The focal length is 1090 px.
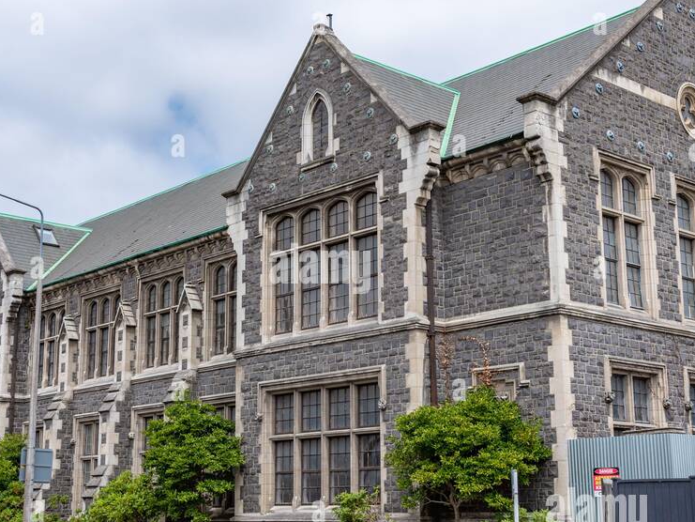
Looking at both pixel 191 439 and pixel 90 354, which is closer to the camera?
pixel 191 439

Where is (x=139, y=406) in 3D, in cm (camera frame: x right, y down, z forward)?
(-608, 423, 3157)

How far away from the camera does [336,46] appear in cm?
2569

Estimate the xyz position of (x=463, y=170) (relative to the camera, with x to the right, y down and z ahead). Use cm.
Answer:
(248, -192, 2348)

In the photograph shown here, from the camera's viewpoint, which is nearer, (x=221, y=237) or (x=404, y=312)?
(x=404, y=312)

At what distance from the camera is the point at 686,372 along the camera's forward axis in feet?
78.0

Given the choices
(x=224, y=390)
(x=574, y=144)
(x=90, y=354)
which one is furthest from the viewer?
(x=90, y=354)

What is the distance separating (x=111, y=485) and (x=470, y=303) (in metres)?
11.4

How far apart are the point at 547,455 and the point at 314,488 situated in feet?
20.1

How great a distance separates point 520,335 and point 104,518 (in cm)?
1201

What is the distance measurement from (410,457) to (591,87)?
8.74 metres

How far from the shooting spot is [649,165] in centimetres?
2440

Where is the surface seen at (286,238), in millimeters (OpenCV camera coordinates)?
(-1468, -526, 26259)

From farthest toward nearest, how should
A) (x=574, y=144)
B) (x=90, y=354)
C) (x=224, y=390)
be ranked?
(x=90, y=354), (x=224, y=390), (x=574, y=144)

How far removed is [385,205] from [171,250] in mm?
9742

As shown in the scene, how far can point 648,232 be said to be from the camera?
23916 millimetres

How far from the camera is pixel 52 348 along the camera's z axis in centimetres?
3675

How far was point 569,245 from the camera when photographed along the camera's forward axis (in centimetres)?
2188

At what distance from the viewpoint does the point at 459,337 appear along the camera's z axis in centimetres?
2278

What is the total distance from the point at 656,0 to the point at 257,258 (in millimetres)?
11062

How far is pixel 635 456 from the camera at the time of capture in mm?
19479

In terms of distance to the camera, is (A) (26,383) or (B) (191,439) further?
(A) (26,383)

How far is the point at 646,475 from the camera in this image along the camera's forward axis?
19406mm
